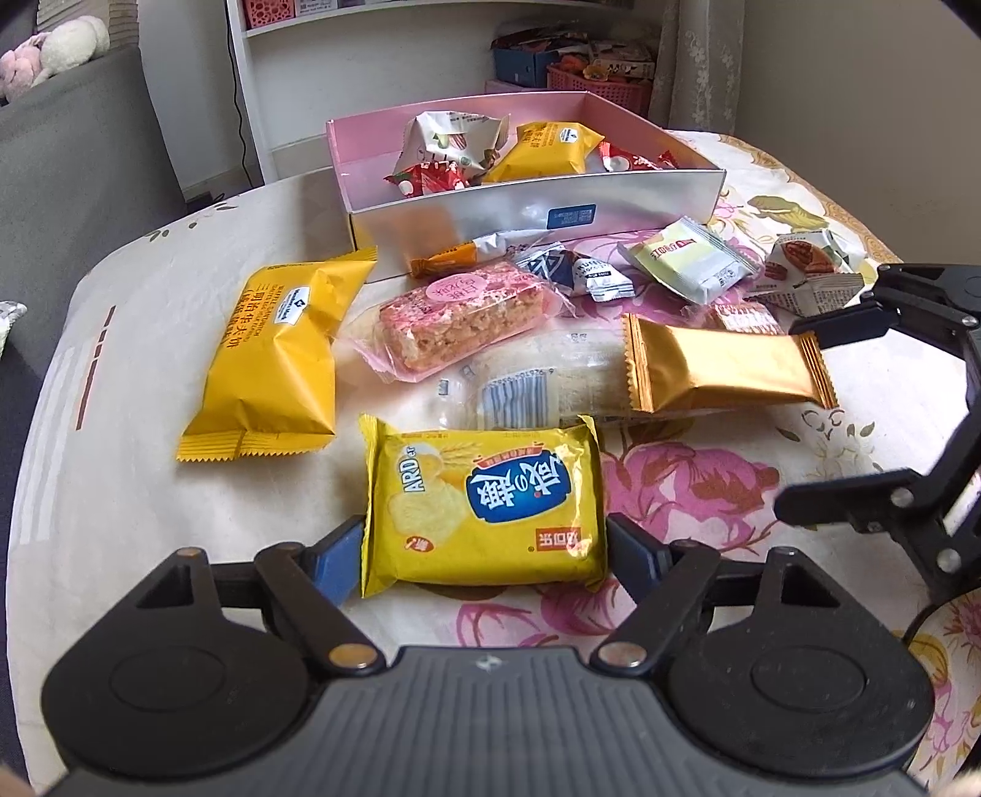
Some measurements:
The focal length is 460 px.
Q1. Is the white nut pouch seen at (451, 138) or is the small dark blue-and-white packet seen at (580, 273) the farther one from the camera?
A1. white nut pouch

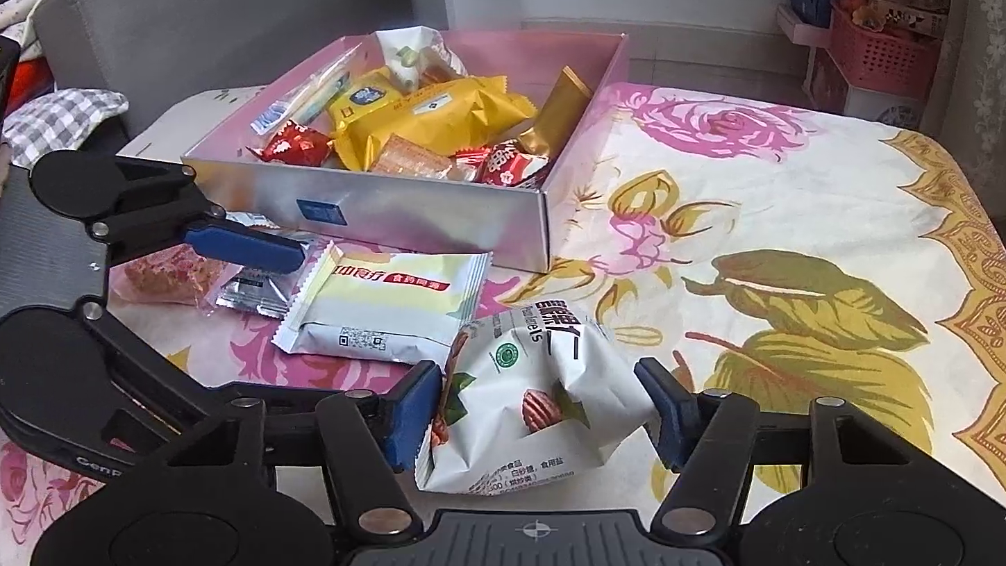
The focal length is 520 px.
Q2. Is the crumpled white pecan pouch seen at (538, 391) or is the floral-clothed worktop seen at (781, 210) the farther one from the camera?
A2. floral-clothed worktop

